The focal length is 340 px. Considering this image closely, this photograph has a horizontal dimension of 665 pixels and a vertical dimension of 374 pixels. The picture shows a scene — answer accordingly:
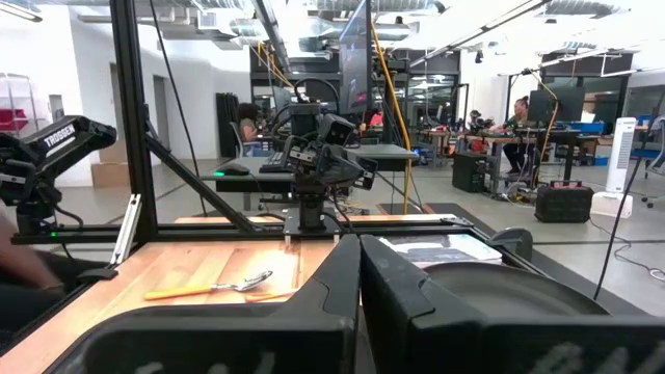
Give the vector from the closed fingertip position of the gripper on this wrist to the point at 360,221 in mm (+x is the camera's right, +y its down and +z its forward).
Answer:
(57, 62, 698)

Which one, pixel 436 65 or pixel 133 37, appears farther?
pixel 436 65

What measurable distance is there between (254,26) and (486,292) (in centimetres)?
492.3

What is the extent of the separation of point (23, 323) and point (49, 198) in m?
0.364

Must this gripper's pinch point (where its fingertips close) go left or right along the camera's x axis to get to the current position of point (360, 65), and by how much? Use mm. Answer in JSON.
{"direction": "right", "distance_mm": 89}

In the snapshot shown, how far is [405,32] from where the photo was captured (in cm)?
476.2

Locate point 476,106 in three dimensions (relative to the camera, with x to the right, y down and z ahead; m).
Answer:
(2.159, -1.220, 4.993)

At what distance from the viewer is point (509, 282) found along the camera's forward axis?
52.0 cm

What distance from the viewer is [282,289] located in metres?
0.523

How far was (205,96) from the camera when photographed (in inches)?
189.24

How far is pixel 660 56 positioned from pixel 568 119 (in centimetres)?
220.8

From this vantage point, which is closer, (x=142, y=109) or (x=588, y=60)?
(x=142, y=109)

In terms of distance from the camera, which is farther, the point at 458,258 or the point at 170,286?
the point at 458,258

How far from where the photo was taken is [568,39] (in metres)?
4.603

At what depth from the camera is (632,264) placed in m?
2.244

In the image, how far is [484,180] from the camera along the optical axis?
4.036 meters

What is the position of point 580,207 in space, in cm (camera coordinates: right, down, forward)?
(225.6, 17.2, 302.0)

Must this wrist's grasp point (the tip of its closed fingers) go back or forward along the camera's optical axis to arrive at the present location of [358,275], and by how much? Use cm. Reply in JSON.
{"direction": "back", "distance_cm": 3.3}

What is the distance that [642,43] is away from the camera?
4406 mm

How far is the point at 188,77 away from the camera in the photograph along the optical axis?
15.481ft

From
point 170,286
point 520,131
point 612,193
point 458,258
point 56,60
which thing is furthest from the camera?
point 56,60

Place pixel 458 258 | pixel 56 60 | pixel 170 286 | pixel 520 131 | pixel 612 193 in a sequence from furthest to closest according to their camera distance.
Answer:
pixel 56 60 → pixel 520 131 → pixel 612 193 → pixel 458 258 → pixel 170 286

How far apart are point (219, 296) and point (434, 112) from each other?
499.4 centimetres

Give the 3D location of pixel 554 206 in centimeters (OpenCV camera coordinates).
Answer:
(202.1, 16.3, 302.6)

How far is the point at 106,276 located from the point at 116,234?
0.652ft

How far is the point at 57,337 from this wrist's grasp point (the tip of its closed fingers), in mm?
482

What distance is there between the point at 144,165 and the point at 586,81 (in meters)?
5.765
